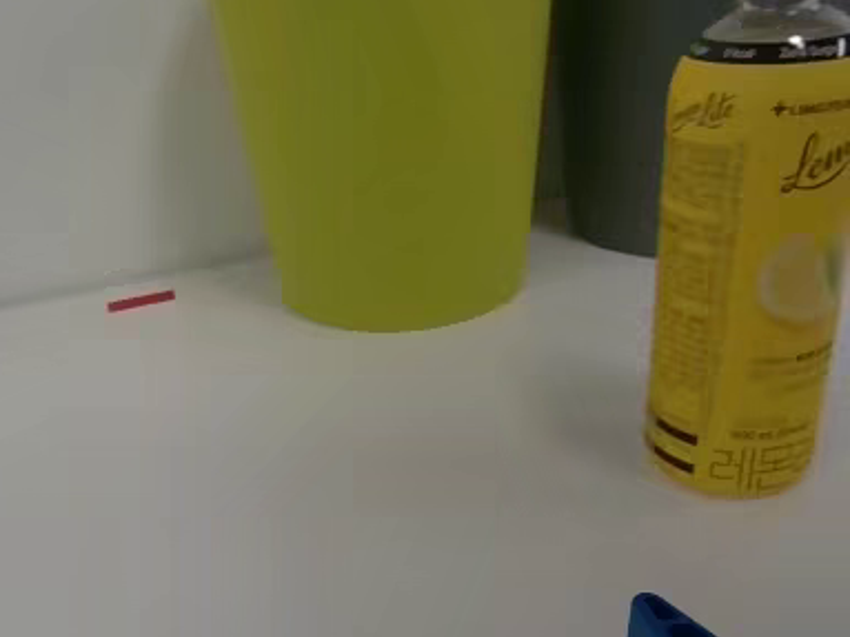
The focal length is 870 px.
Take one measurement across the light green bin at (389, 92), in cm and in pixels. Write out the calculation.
Actual size: about 16.7 cm
Edges: (244, 130), (543, 88)
Apparent size = sqrt((543 - 244)^2 + (130 - 88)^2) = 302 px
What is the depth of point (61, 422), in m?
0.46
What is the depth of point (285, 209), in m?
0.50
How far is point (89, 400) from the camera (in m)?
0.47
